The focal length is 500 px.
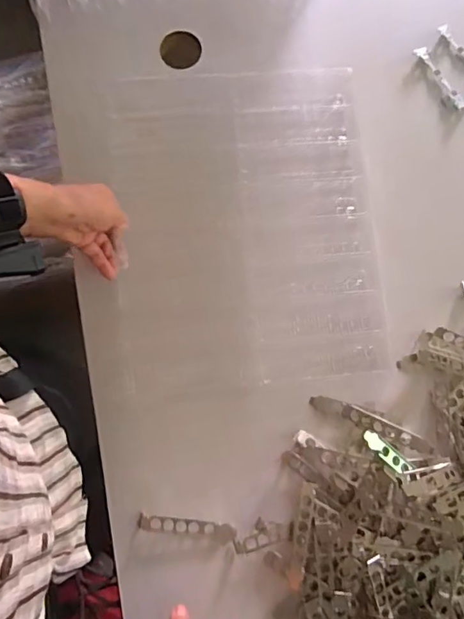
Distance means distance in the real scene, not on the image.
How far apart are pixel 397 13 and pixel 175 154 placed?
42.7 centimetres

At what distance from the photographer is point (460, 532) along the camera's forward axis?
53.7 cm

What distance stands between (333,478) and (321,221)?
332 millimetres

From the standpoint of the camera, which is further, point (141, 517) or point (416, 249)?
point (416, 249)

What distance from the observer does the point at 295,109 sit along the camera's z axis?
2.287ft

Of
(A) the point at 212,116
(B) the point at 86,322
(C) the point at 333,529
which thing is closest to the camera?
(C) the point at 333,529

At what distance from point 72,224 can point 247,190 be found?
237mm

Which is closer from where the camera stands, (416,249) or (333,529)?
(333,529)

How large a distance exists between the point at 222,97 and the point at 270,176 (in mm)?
126

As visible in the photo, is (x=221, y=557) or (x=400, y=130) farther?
(x=400, y=130)

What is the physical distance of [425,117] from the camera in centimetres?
70.8

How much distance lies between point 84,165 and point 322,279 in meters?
0.341

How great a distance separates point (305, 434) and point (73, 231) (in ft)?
1.194

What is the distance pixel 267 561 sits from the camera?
580 millimetres

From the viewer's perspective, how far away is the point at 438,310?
0.644m

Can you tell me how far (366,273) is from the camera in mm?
655

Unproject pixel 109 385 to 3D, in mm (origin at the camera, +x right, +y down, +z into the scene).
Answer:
(-152, 96, 626)

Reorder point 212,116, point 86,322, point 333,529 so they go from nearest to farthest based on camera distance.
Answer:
point 333,529, point 86,322, point 212,116

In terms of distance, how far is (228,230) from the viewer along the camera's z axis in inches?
25.93

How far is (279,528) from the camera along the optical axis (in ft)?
1.932

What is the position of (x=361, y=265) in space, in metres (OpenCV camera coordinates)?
(0.171, -0.057, 0.657)

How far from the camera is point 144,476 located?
614mm

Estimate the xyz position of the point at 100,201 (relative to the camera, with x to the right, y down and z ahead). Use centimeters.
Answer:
(-14.6, -12.0, 57.3)
